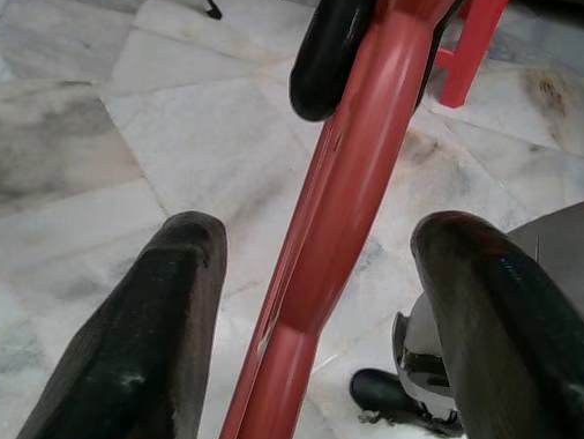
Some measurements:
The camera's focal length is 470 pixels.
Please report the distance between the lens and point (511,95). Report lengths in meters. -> Roughly 1.100m.
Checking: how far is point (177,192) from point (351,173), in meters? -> Roughly 0.839m.
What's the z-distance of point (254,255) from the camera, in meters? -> Roughly 0.850m.
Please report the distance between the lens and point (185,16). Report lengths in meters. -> Roughly 1.121m.
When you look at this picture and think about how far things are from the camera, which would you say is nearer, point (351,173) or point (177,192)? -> Point (351,173).
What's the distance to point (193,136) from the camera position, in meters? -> Roughly 0.961m.
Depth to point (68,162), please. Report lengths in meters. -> Roughly 0.911m.
